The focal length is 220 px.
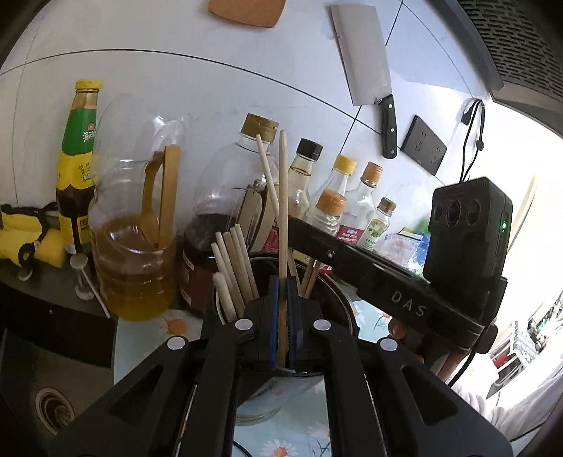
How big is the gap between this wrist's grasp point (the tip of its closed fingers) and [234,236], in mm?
45

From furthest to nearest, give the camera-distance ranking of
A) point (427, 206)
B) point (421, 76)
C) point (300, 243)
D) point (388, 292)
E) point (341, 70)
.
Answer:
point (427, 206), point (421, 76), point (341, 70), point (300, 243), point (388, 292)

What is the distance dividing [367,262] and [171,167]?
163 millimetres

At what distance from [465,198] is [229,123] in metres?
0.279

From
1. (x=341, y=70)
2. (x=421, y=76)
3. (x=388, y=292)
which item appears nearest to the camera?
(x=388, y=292)

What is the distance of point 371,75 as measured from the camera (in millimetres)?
262

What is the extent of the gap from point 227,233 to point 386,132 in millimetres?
340

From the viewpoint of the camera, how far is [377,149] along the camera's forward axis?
0.361 m

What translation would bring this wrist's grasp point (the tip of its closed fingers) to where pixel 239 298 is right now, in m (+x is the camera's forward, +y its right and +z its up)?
(0.000, -0.026, -0.010)

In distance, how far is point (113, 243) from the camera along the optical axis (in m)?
0.161

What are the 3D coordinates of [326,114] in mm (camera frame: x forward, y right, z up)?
(295, 70, 176)

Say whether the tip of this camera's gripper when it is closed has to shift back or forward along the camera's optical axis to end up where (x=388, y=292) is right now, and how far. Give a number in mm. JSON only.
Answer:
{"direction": "back", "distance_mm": 33}

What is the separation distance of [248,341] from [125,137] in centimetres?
29.1

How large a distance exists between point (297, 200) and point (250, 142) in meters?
0.118

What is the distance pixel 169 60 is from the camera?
0.184 m

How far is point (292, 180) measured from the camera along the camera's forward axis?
0.286 meters

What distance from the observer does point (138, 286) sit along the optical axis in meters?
0.194

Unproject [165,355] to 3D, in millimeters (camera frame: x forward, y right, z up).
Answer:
(58, -40, -44)

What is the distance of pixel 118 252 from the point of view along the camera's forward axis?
0.166 m

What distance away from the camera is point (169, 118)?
23.0 cm

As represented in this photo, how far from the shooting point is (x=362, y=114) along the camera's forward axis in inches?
12.21

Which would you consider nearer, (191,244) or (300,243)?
(300,243)

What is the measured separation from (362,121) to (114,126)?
383 mm

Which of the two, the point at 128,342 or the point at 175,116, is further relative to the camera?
the point at 175,116

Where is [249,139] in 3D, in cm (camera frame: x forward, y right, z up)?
(19.3, -3.0, 8.6)

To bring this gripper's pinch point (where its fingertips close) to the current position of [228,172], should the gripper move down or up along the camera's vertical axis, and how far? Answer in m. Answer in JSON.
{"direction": "up", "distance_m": 0.087}

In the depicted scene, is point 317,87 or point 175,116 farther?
point 317,87
